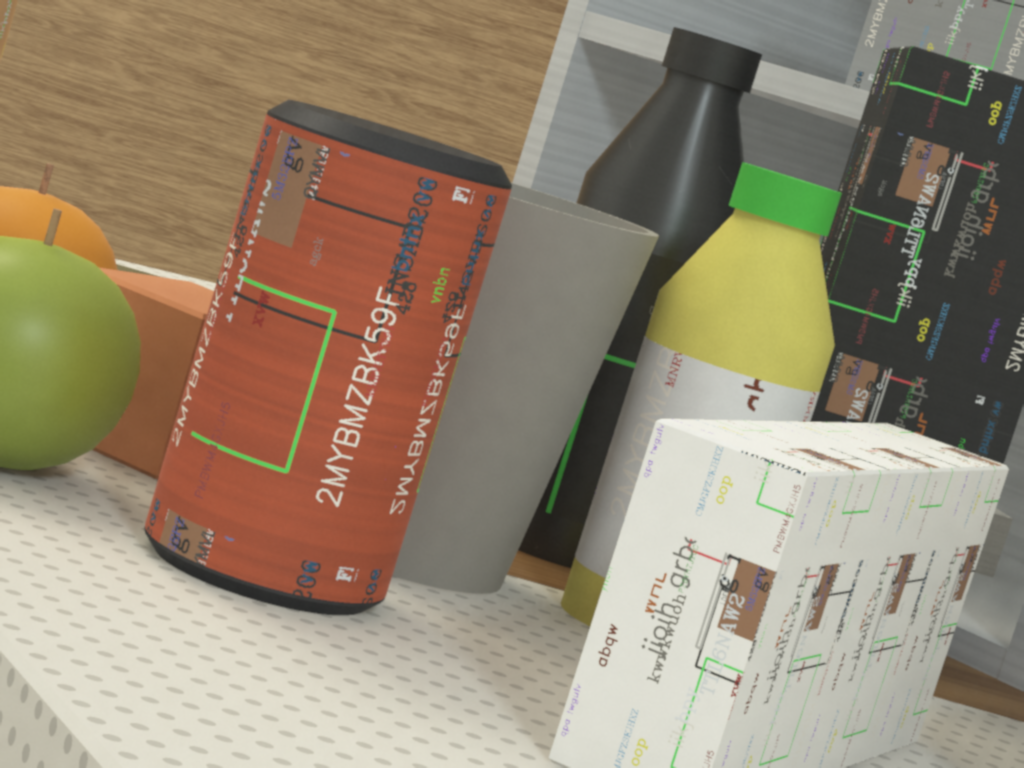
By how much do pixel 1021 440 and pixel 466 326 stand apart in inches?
19.29

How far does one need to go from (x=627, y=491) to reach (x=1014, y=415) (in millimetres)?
144

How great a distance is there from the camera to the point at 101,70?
13.844 ft

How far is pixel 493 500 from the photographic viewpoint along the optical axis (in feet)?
2.437

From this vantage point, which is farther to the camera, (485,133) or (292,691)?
(485,133)

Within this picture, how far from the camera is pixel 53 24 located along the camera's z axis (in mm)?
4200

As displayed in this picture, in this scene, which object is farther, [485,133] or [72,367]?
[485,133]

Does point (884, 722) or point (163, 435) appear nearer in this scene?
point (884, 722)

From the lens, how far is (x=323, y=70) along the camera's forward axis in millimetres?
4257

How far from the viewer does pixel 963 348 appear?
821 millimetres

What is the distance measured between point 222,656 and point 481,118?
373.0 cm

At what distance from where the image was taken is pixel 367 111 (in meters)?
4.275

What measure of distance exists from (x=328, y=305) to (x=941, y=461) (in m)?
0.166

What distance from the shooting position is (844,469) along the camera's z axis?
60.0 centimetres

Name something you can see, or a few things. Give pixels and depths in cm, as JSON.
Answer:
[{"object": "box", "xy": [778, 597], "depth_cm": 58.2}]

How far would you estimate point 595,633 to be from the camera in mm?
593

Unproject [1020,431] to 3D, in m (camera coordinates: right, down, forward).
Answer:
(0.215, 0.020, 1.111)

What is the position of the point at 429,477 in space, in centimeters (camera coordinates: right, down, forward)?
(-2.3, 2.6, 73.5)
